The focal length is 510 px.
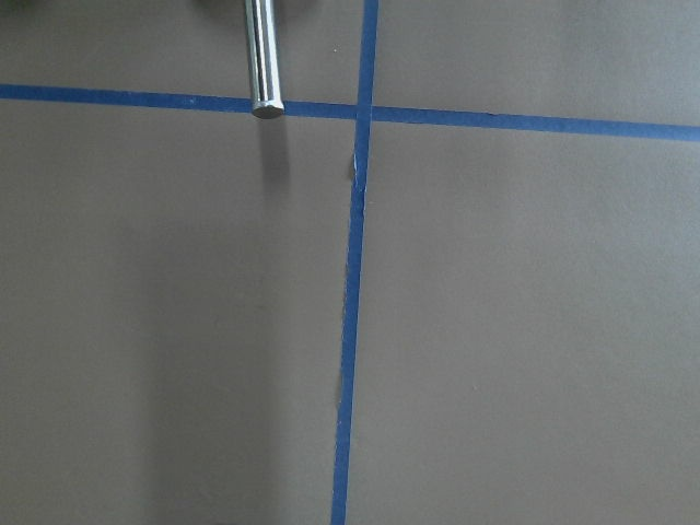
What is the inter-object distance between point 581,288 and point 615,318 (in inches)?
1.27

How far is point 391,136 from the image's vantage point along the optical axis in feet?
1.15

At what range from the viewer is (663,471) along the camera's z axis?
356 millimetres

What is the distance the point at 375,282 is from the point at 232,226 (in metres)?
0.11

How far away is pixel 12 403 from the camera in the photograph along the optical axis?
35.0 cm

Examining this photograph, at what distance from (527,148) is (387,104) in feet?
0.34

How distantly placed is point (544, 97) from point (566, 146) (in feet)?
0.12

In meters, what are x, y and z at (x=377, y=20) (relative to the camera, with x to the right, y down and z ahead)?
(0.018, -0.166, 0.350)

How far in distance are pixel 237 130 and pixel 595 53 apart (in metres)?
0.26

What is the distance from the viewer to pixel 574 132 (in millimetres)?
353

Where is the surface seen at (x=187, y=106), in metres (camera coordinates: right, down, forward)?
(-0.113, -0.106, 0.349)

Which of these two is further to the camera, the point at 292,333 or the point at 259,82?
the point at 292,333

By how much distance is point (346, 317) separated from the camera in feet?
1.16

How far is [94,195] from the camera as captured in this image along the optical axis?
34.9 cm

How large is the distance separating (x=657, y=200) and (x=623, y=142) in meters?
0.05

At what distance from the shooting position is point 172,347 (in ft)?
1.15

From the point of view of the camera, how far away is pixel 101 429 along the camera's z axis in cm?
35.1

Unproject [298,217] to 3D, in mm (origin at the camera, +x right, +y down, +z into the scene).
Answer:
(-37, -30, 351)

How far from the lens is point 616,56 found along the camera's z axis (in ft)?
1.16

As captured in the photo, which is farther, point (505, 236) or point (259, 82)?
point (505, 236)

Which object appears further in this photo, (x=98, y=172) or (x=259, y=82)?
(x=98, y=172)
